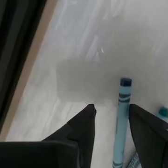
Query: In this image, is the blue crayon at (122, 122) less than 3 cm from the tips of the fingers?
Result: Yes
